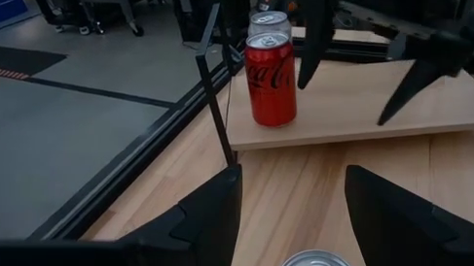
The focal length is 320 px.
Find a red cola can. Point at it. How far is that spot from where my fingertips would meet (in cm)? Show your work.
Where the fingertips would meet: at (296, 181), depth: about 11.0 cm
Red cola can: at (269, 53), depth: about 38.3 cm
Ahead = object depth - fingertip depth = 38.3 - 11.0 = 27.3 cm
Right of the fingertips: about -0.8 cm
Down from the fingertips: about -10.7 cm
Distance = sqrt(ahead^2 + right^2 + down^2) = sqrt(27.3^2 + (-0.8)^2 + (-10.7)^2) = 29.3 cm
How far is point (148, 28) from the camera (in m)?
3.664
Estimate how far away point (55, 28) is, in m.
3.972
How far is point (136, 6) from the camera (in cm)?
439.7
